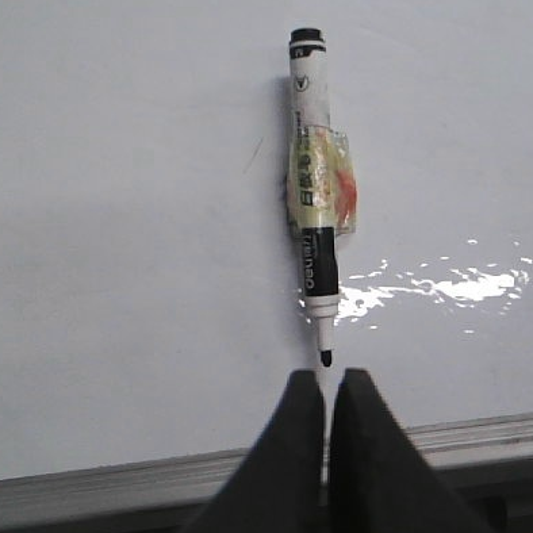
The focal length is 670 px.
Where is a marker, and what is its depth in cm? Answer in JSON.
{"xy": [310, 173], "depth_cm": 26.7}
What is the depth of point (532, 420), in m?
0.295
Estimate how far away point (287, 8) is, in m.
0.294
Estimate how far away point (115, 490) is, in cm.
27.5
